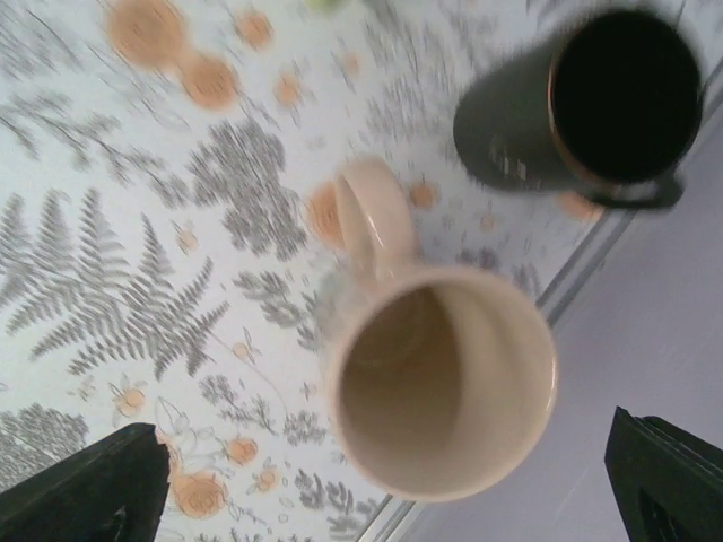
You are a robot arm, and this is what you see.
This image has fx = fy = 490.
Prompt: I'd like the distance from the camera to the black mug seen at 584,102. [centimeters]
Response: Roughly 26.7 cm.

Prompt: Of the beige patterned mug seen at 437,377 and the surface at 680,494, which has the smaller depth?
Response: That would be the surface at 680,494.

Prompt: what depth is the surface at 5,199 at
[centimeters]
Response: 26.8 cm, roughly.

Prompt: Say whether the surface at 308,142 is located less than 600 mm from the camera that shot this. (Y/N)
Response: Y

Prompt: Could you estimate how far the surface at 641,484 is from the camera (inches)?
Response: Approximately 3.5 in.

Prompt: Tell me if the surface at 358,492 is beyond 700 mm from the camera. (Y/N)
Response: N

